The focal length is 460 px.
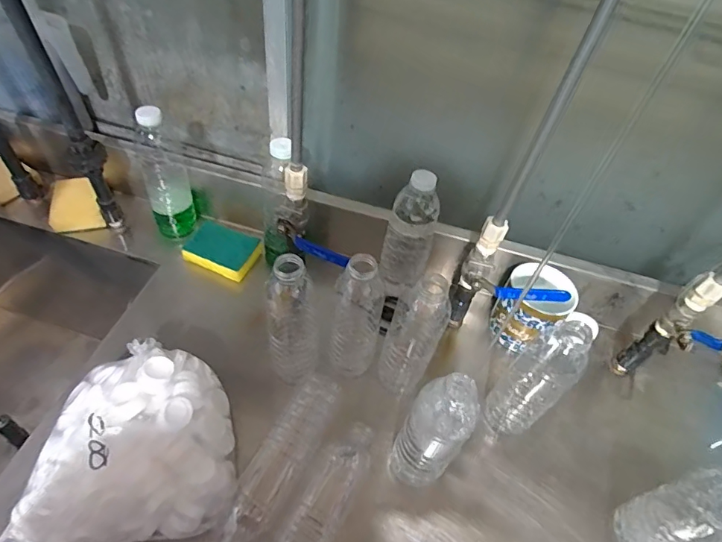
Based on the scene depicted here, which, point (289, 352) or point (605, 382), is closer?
point (289, 352)

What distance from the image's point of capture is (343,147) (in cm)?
71.3

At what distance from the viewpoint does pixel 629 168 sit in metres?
0.638

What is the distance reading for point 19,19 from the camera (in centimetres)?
48.3

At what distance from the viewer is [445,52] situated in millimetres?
796

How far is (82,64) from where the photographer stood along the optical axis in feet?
2.536

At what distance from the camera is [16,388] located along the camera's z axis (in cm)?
99.0

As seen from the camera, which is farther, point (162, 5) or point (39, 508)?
point (162, 5)

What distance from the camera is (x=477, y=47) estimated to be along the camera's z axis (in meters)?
0.776

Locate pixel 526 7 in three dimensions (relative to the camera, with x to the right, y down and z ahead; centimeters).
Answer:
(25.8, -41.1, 71.4)

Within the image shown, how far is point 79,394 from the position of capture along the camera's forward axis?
0.475m

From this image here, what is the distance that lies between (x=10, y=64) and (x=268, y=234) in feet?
1.615

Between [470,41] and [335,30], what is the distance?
0.287 m

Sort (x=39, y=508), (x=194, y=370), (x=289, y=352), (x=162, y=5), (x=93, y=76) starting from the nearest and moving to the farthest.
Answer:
1. (x=39, y=508)
2. (x=194, y=370)
3. (x=289, y=352)
4. (x=162, y=5)
5. (x=93, y=76)

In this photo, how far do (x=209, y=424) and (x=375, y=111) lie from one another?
19.05 inches

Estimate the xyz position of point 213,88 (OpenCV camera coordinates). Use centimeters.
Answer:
(-24.7, -30.5, 75.9)

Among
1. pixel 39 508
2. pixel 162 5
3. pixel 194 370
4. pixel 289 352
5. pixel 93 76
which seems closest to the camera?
pixel 39 508

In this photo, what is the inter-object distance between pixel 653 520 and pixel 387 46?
0.776m

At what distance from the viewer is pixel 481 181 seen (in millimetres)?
703

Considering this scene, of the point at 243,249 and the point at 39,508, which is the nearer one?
the point at 39,508

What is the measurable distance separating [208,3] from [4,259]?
30.84 inches

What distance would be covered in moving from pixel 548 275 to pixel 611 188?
158 mm

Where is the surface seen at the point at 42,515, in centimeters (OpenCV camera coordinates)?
(-29.8, 22.8, 42.5)
